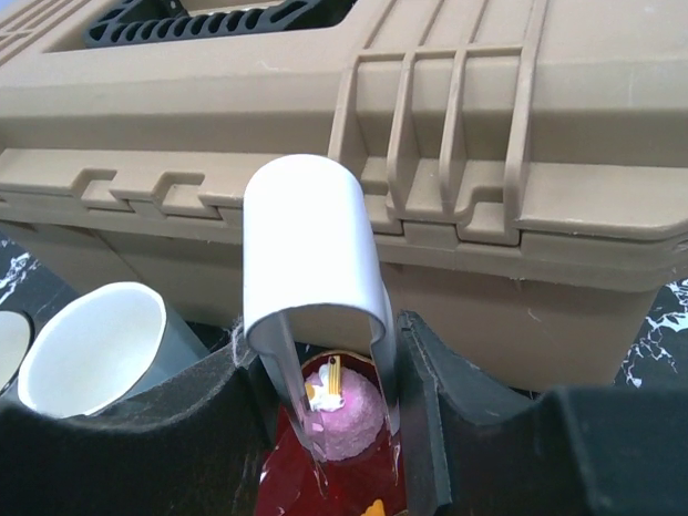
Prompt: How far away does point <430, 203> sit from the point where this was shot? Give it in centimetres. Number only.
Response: 15

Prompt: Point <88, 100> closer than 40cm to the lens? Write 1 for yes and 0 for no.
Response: 1

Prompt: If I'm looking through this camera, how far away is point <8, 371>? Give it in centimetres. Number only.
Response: 28

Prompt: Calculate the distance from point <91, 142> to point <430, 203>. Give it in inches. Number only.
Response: 6

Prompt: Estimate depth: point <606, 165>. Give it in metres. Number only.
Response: 0.14

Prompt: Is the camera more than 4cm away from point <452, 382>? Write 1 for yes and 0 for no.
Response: 1

